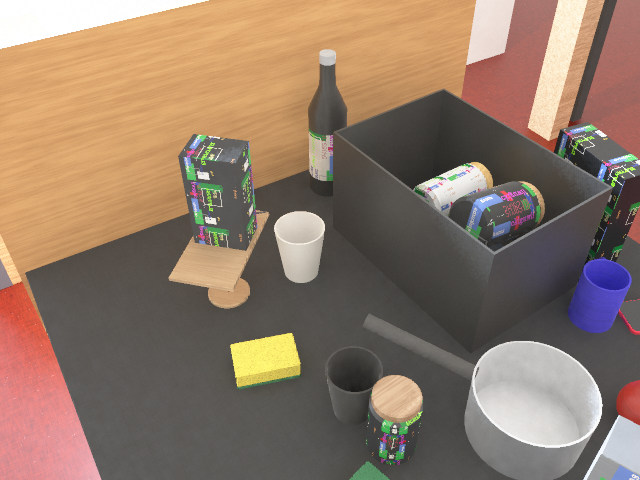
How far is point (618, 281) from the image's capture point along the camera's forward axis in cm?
104.5

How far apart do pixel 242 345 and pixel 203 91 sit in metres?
0.466

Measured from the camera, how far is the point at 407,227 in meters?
1.035

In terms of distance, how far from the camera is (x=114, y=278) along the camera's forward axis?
1.162 metres

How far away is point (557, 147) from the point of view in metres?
1.137

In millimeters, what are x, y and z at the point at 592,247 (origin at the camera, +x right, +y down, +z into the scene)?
(478, 13, 1121)

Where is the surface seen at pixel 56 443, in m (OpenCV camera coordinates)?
(-0.799, 0.617, 1.939)

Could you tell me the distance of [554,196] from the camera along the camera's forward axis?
1.090 metres

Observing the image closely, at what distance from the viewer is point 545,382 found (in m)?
0.962

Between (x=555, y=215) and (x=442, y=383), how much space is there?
362mm

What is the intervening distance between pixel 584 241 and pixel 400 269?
30.3 cm

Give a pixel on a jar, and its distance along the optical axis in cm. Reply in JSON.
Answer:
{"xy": [394, 419], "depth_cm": 81.0}

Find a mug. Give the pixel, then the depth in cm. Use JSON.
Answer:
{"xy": [596, 301], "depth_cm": 101.3}

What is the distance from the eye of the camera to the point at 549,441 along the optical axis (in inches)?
35.74

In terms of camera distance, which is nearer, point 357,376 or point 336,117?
point 357,376

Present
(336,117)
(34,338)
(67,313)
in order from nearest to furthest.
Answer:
1. (67,313)
2. (336,117)
3. (34,338)

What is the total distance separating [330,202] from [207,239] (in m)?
0.356

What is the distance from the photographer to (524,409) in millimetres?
947

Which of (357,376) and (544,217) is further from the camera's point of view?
(544,217)
